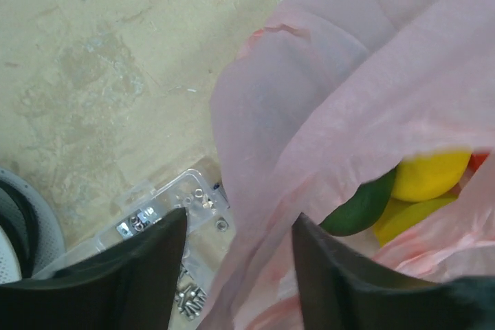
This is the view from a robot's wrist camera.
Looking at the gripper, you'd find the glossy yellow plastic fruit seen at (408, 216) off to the right in this shot.
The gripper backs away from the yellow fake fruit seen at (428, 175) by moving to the left.
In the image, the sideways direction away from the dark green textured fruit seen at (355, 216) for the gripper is left.
